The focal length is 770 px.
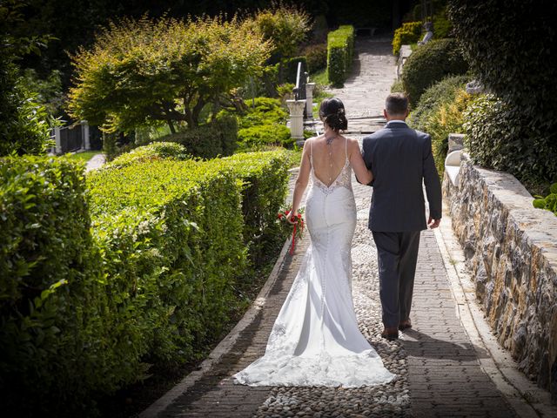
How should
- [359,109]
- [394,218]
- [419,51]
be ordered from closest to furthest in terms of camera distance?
[394,218], [419,51], [359,109]

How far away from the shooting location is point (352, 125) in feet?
73.4

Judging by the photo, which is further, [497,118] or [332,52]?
[332,52]

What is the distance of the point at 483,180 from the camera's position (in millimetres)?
8039

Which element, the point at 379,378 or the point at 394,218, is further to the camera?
the point at 394,218

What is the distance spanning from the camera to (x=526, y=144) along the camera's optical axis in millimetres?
8281

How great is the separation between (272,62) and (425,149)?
1224 inches

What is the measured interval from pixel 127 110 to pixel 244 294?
430 inches

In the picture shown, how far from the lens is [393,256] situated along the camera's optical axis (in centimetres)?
632

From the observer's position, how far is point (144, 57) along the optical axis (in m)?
17.3

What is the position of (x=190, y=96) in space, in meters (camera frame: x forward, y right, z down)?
(19.09, -2.20, -2.80)

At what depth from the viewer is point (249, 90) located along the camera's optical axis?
28750 mm

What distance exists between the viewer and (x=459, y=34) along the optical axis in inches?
351

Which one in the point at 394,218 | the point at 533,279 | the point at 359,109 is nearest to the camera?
the point at 533,279

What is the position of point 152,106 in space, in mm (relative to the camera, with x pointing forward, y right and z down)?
(18766, -3072, -2498)

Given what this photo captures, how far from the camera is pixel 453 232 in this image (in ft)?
34.3

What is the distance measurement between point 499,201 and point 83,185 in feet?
13.5

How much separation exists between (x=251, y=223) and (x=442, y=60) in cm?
1252

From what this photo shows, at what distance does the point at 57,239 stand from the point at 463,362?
3.29 meters

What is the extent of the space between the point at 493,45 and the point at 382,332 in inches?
150

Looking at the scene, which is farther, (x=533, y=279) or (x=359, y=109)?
(x=359, y=109)

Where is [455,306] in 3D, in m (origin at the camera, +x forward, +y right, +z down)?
(7.37, 1.70, 0.94)

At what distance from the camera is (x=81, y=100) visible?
17.8 metres
